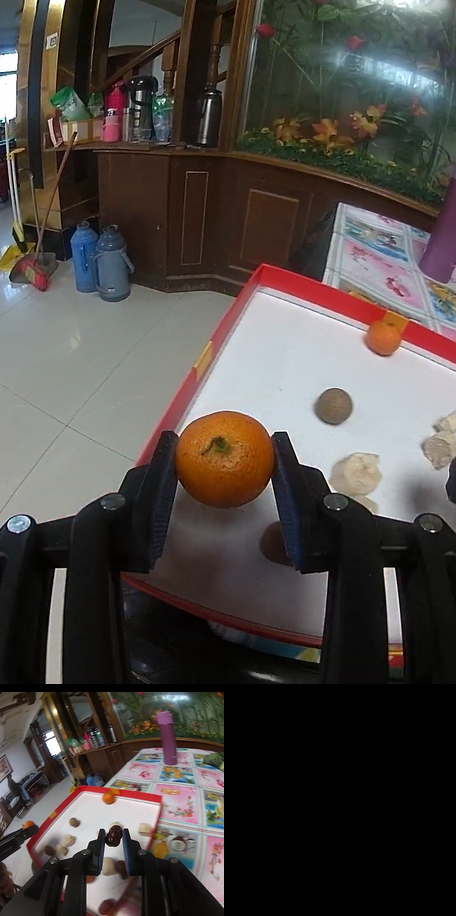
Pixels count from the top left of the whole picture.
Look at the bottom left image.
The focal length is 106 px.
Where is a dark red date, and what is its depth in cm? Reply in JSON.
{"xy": [113, 836], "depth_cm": 11.9}
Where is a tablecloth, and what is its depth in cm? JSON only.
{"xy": [200, 798], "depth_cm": 20.2}
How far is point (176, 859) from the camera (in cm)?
6.5
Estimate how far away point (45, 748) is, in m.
2.641
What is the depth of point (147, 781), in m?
0.325
